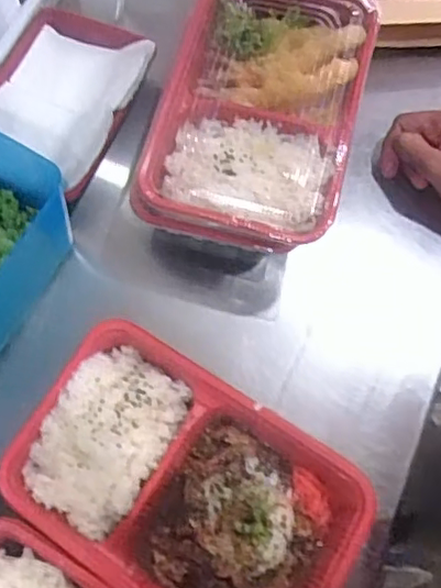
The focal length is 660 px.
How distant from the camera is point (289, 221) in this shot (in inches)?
18.08

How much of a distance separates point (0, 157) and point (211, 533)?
0.994 ft

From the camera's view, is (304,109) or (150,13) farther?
(150,13)

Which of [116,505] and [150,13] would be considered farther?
[150,13]

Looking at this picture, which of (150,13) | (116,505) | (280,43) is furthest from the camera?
(150,13)

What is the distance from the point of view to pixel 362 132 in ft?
1.906

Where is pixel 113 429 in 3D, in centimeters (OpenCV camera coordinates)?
(-7.1, 8.7, 44.5)

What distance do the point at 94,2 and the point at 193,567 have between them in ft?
1.629

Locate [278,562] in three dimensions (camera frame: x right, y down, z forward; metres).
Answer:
(0.035, 0.168, 0.453)

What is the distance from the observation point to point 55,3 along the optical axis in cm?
60.0

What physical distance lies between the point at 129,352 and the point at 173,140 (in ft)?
0.528

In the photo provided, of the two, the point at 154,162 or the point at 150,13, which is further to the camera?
the point at 150,13

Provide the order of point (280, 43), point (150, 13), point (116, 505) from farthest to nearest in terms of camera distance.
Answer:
point (150, 13) > point (280, 43) > point (116, 505)

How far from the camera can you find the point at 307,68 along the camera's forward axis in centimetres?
48.7

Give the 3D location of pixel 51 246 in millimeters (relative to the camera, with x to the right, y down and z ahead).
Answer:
(-131, -37, 497)

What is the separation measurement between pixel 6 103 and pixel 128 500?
0.344 metres

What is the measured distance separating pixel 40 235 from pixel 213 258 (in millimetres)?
149

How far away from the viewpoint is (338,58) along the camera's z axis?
489 millimetres

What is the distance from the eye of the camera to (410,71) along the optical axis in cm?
60.5

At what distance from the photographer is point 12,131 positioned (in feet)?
1.791

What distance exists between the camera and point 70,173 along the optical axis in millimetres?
508

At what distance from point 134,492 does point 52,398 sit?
8.3 centimetres

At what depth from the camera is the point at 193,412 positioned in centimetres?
46.2
